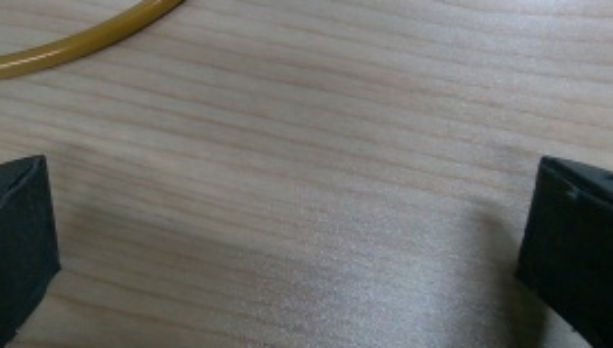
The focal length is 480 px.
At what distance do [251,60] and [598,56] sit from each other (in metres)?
0.110

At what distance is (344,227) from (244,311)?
34 mm

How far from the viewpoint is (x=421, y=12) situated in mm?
162

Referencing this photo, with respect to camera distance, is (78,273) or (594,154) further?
(594,154)

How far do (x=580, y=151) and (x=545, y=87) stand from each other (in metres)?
0.022

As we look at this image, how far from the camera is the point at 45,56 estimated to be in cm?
13.3

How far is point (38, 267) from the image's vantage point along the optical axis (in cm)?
8.1

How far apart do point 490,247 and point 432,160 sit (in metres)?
0.027

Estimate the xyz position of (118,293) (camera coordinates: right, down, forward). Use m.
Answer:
(-0.047, 0.030, 0.116)

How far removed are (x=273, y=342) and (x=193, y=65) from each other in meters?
0.082

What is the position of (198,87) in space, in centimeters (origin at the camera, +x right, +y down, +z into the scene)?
(-3.3, -2.6, 14.1)

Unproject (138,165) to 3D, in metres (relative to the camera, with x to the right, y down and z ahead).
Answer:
(-0.047, -0.002, 0.129)

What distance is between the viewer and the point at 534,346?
0.124 m

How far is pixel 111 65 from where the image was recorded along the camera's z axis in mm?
141

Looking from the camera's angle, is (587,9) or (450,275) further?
(587,9)

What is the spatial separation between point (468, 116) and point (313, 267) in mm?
65

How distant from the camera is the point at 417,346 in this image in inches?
4.76

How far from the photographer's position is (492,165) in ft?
0.467

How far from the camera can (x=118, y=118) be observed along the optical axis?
5.28 inches

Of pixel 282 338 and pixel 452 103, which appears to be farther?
pixel 452 103

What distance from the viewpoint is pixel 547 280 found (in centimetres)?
9.4
